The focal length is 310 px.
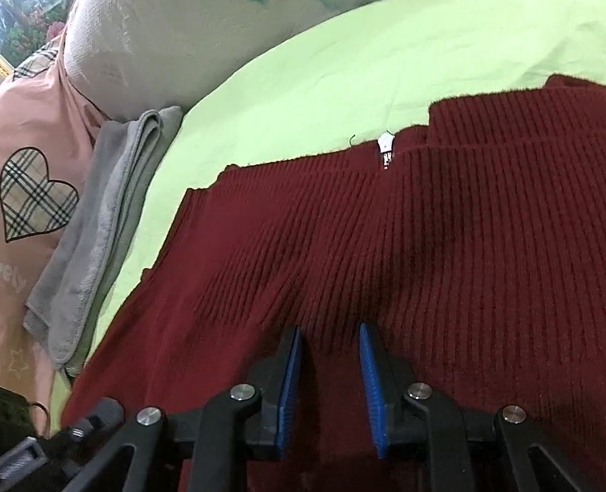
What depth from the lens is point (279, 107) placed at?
0.269m

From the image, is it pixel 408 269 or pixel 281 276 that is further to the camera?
pixel 281 276

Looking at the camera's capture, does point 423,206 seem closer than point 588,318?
No

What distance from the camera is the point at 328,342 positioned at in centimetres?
11.2

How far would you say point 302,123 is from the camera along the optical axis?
0.236 metres

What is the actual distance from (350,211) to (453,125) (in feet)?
0.200

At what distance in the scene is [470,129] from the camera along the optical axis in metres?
0.113

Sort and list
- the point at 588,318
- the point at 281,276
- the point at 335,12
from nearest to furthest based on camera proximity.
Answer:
the point at 588,318
the point at 281,276
the point at 335,12

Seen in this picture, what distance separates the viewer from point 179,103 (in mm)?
465

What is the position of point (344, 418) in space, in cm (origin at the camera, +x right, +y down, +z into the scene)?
(1.3, 5.9, 9.4)

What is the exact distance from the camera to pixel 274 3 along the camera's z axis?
0.285 metres

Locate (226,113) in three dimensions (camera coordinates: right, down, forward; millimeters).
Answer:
(-93, -158, 342)

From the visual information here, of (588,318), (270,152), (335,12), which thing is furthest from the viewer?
(335,12)

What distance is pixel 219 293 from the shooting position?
0.155 metres

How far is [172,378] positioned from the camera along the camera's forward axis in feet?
0.488

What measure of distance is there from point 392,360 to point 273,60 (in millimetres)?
349

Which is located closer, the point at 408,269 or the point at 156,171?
the point at 408,269

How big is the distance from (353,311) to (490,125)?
9.8 centimetres

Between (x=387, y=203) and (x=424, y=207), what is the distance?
0.052 ft

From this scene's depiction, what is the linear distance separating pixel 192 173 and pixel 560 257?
346 millimetres

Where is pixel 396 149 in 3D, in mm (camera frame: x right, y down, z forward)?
(43, -45, 135)

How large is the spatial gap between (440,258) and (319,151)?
0.435 ft

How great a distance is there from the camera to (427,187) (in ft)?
0.363
